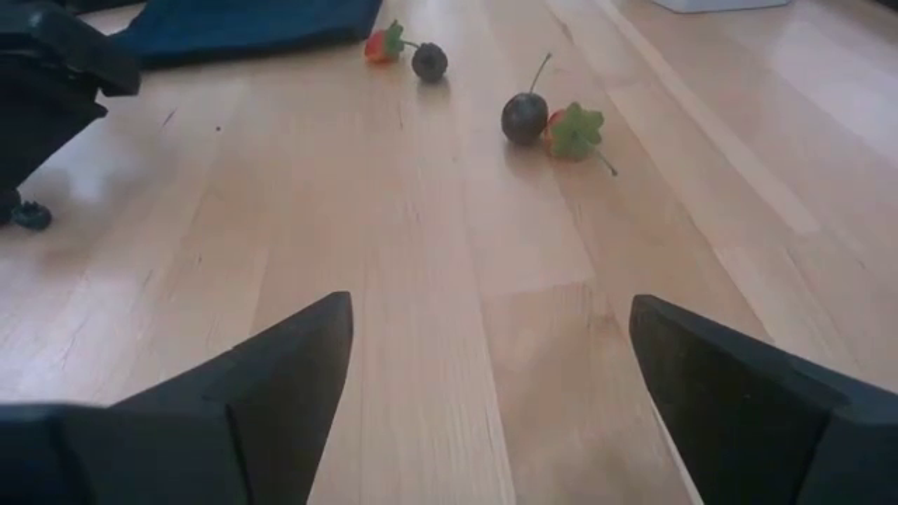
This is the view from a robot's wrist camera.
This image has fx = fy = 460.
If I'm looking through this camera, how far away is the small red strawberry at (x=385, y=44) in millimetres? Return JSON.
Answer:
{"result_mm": 320}
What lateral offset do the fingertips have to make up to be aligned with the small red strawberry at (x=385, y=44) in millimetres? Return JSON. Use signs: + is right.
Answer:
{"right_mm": -56}
